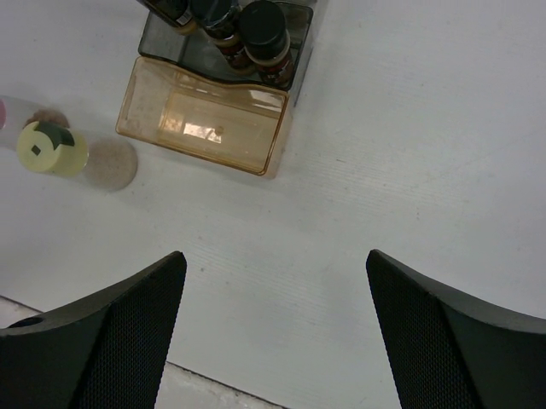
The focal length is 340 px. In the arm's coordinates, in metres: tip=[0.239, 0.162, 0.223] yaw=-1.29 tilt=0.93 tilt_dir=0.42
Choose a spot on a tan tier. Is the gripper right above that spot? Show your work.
Tan tier: pixel (205, 119)
Going straight down, the gripper lands at: (314, 235)
Gap right in the picture ≈ -0.123 m
Gap up in the picture ≈ 0.130 m
Picture right, in the arm's axes = (cos(yaw), sin(yaw)) = (cos(-1.29), sin(-1.29)) = (0.277, -0.961)
Picture up, in the arm's axes = (-sin(yaw), cos(yaw)) = (0.961, 0.277)
Move = gap right * picture right + gap up * picture up = -0.123 * (0.277, -0.961) + 0.130 * (0.961, 0.277) = (0.091, 0.154) m
Target = tip + move = (0.239, 0.162) + (0.091, 0.154) = (0.330, 0.316) m
Length of the move = sqrt(0.091^2 + 0.154^2) = 0.179 m
Lined up (within 0.02 m)? 0.179 >= 0.02, so no
